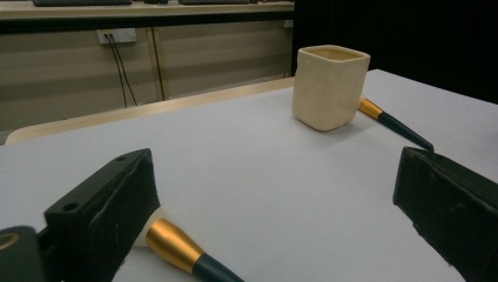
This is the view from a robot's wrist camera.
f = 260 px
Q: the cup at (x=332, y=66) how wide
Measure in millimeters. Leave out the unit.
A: 98
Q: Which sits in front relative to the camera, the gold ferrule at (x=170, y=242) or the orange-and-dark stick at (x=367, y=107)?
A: gold ferrule
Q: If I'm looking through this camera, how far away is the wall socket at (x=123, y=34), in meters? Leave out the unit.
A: 1.272
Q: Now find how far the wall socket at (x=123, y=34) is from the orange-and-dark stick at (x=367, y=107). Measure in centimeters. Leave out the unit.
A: 127.1
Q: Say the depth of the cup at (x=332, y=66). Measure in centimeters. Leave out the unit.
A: 33.0
